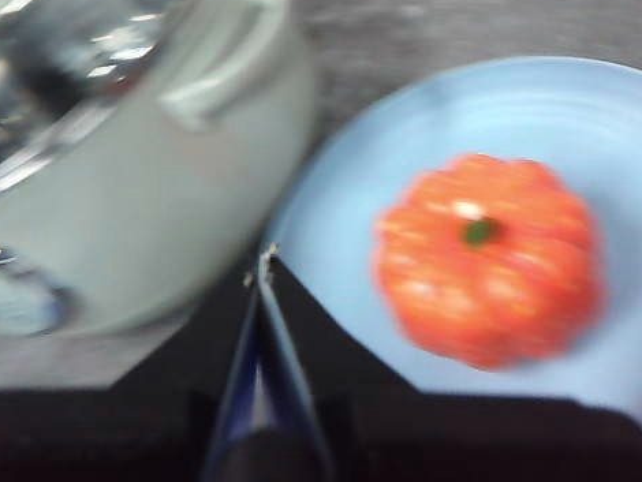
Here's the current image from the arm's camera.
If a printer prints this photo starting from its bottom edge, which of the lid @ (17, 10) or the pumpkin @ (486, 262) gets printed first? the pumpkin
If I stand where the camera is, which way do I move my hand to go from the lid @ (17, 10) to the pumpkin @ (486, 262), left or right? right
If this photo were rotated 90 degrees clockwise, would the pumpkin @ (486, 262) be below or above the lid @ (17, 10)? below
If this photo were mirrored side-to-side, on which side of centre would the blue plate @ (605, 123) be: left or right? left
